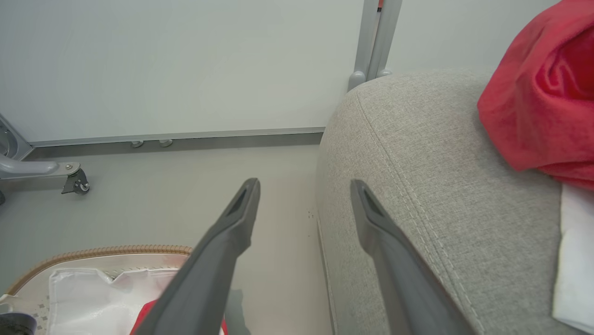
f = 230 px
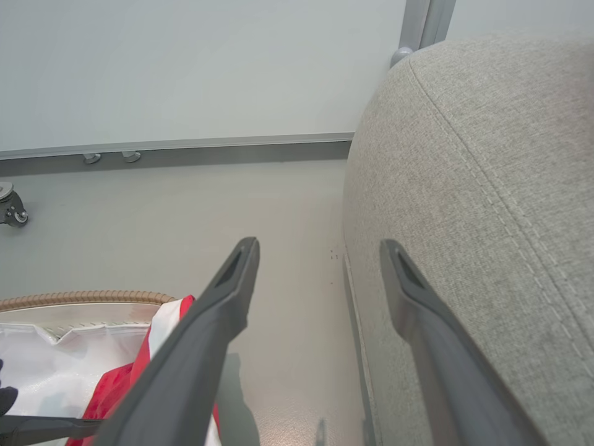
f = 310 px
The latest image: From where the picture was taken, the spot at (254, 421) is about 361 mm away.
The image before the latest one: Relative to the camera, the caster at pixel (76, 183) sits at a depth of 557 mm.
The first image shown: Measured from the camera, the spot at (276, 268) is 450 mm away.
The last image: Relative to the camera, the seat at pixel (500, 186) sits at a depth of 144 mm.
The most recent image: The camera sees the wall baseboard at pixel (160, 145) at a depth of 621 mm.
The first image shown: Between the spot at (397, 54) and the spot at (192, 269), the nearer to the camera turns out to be the spot at (192, 269).
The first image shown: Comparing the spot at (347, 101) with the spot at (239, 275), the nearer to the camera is the spot at (347, 101).
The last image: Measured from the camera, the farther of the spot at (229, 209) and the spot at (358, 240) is the spot at (229, 209).
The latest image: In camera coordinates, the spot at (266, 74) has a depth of 521 mm.
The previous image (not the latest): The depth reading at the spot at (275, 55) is 514 mm.
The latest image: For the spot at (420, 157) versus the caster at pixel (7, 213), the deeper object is the caster at pixel (7, 213).
